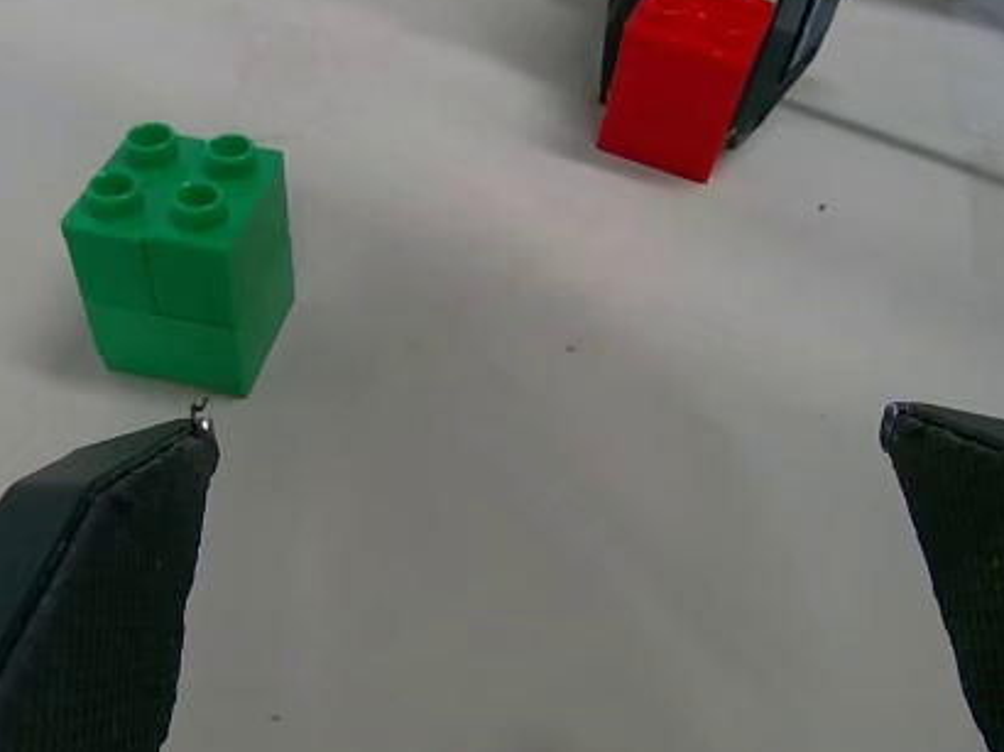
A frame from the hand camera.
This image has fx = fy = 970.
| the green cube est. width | 1.7 inches. |
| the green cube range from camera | 6.4 inches. |
